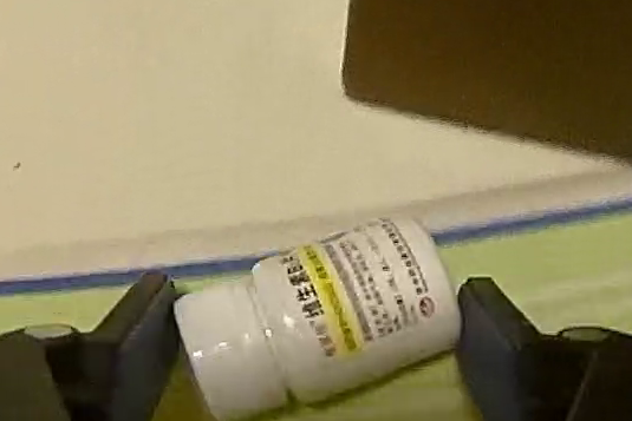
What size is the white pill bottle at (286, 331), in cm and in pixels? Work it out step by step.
True span ≈ 4.3 cm
Edges: (190, 364), (446, 277)
Span in the image = √((446 - 190)² + (364 - 277)²) = 270 px
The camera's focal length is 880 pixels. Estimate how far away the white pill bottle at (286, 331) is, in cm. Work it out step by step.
Distance = focal length · true span / span in the image = 880 · 4.3 / 270 = 14.0 cm
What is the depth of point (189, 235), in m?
0.17
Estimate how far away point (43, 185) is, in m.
0.18
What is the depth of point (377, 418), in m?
0.16
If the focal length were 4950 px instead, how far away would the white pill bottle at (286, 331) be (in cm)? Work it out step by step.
Distance = focal length · true span / span in the image = 4950 · 4.3 / 270 = 78.8 cm
